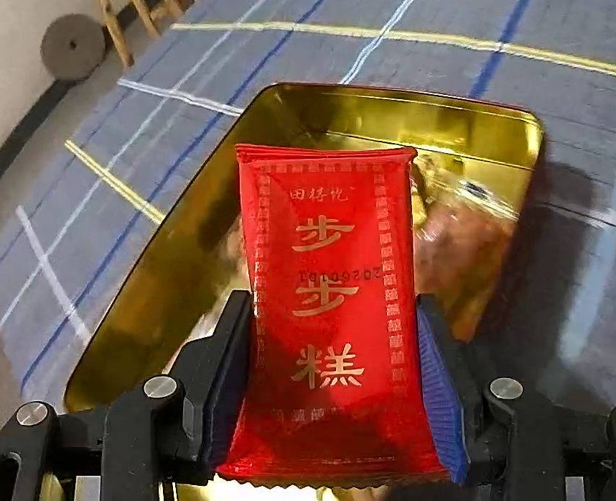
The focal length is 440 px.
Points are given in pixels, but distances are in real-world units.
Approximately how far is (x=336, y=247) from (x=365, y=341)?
0.028m

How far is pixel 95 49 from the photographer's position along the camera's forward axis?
2.574 meters

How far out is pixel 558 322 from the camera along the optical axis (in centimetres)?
17.1

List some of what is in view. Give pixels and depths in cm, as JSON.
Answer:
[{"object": "red snack packet", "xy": [333, 298], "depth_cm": 12.0}]

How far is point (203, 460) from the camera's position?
2.81 inches

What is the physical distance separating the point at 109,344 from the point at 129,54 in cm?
133.5

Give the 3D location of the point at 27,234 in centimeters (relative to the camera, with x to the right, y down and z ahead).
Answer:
(-32.4, -0.7, 43.9)

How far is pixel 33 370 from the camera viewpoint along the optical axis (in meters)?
0.316

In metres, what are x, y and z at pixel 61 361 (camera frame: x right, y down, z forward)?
(-0.194, 0.093, 0.305)

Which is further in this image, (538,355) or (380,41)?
(380,41)

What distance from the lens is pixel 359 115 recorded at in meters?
0.247

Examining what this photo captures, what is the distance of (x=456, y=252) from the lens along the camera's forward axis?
189 millimetres

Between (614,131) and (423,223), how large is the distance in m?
0.123

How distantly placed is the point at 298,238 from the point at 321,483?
6.8 cm

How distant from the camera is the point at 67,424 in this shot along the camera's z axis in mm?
74

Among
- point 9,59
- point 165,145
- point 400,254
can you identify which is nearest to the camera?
point 400,254

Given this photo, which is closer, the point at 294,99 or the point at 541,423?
the point at 541,423

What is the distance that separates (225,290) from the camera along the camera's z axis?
262 millimetres
